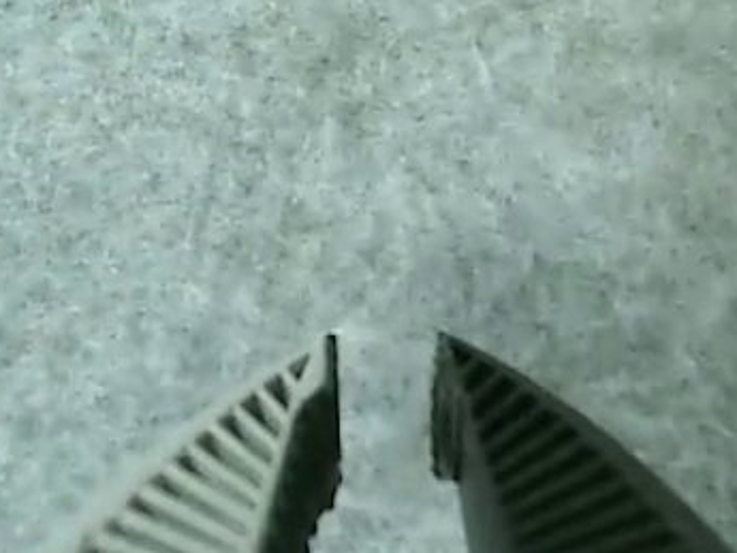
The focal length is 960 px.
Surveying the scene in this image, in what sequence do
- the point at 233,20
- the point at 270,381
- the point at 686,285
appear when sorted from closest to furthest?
1. the point at 270,381
2. the point at 686,285
3. the point at 233,20

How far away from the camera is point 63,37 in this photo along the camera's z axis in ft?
0.618

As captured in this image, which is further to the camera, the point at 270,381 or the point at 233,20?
the point at 233,20

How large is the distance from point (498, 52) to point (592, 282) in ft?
0.150

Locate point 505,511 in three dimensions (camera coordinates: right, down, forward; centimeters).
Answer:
(1.4, 2.3, 9.6)

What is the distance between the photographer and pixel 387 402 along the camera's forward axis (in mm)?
169

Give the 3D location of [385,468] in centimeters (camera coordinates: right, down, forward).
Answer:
(0.3, 3.2, 16.7)

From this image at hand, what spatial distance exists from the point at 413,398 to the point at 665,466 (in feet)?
0.143

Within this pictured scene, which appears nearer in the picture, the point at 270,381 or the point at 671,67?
the point at 270,381

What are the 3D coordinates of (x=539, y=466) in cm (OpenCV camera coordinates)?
(1.8, 2.0, 10.2)

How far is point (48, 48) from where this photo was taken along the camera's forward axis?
0.619 feet

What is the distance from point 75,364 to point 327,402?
0.255ft

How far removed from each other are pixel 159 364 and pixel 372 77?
0.211 ft

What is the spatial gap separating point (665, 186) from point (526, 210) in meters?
0.025

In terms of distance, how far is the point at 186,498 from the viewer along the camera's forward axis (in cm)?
9.8

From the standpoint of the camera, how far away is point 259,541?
3.62 inches

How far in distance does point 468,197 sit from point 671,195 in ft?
0.117

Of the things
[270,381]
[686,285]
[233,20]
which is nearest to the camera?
[270,381]

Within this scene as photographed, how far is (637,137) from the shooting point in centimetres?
16.7

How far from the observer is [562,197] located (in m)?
0.168

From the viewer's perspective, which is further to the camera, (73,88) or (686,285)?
(73,88)

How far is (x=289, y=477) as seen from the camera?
0.335 ft

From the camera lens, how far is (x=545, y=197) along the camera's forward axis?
16.9 centimetres
